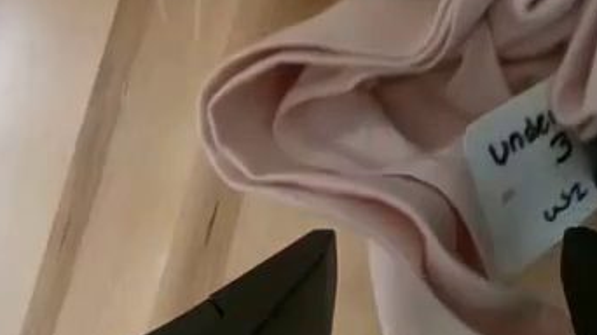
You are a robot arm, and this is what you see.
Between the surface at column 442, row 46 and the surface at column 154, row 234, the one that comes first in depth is the surface at column 442, row 46.
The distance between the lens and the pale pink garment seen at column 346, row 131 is 13.7 cm.
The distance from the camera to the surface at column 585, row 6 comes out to 10.6 cm.
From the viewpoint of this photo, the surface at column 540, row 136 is 11.7 cm away.
